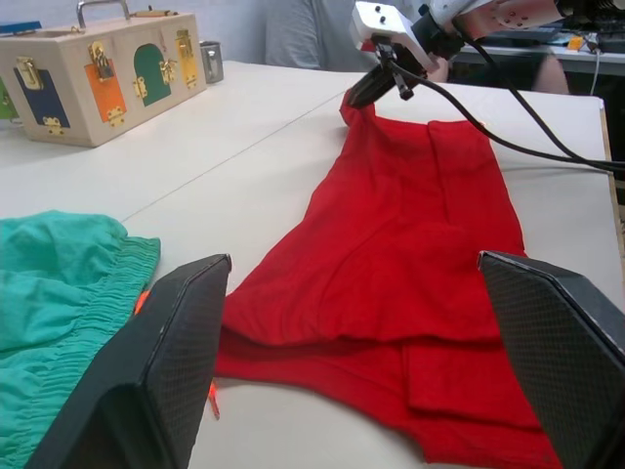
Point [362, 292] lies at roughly 0.252 m from the camera.
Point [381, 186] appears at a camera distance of 0.363 m.
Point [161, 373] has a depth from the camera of 0.060 m.
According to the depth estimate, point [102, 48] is 0.474 m from the camera.
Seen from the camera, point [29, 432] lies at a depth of 0.174 m.
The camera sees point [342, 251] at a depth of 0.287 m.
